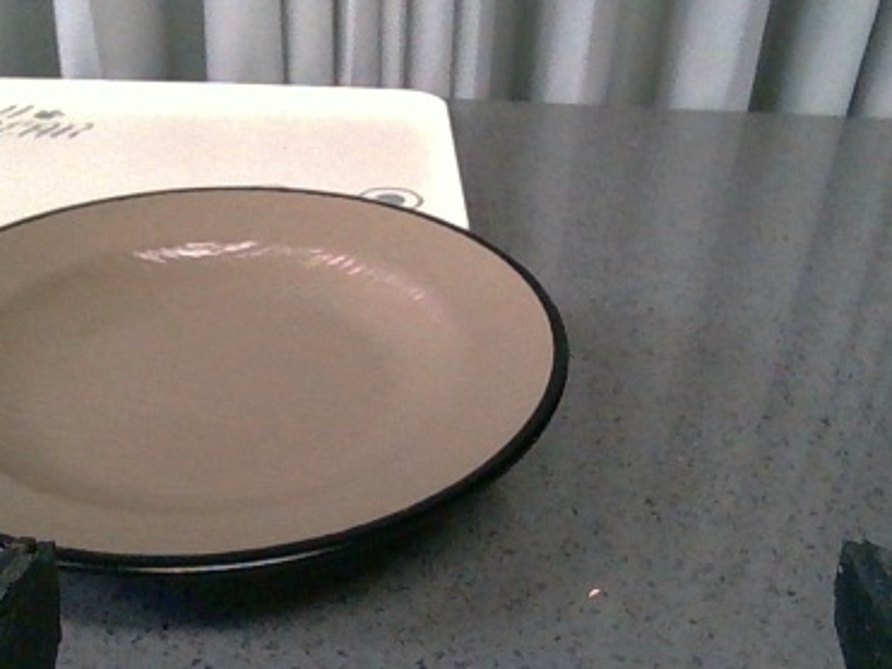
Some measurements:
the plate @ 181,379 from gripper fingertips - 25.5 centimeters.
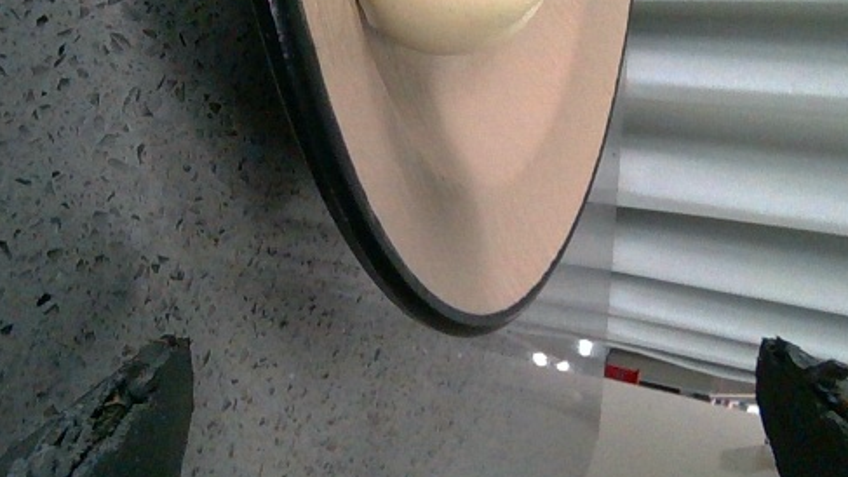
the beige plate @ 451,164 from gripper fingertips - 6.9 centimeters.
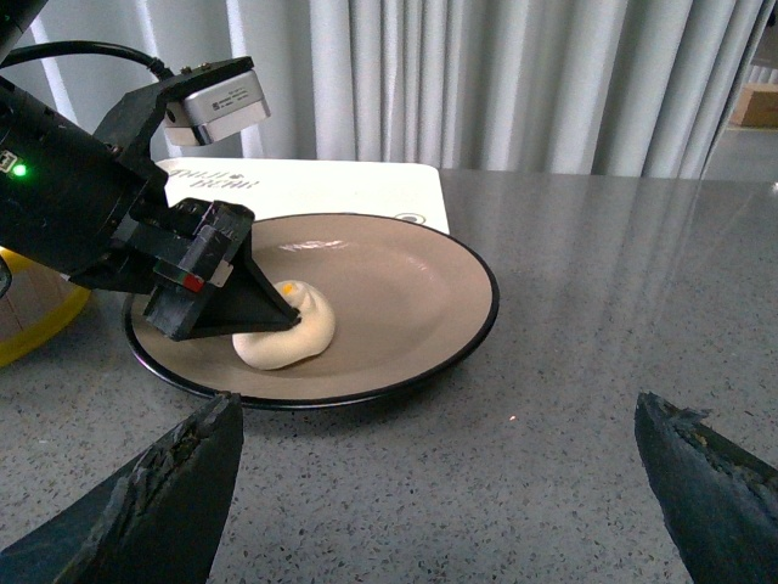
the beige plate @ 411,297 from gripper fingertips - 24.3 centimeters.
